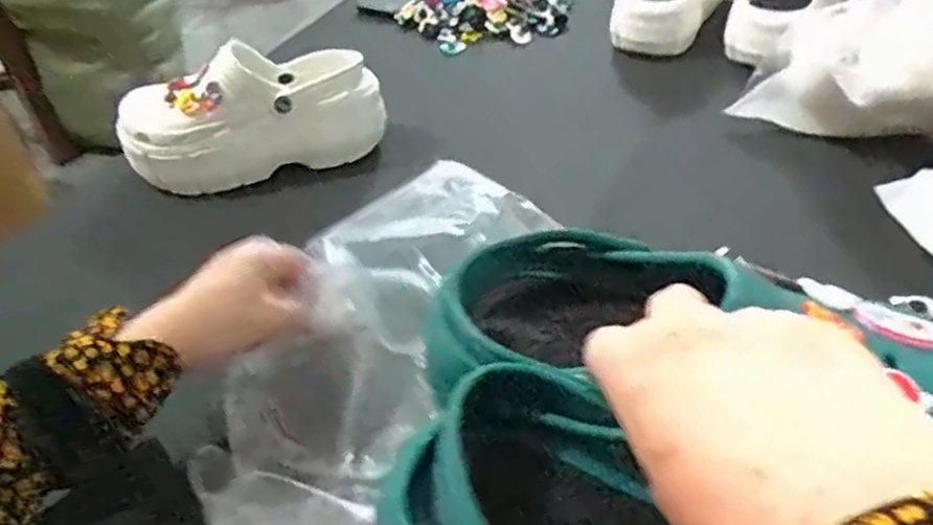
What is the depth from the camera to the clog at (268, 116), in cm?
73.7
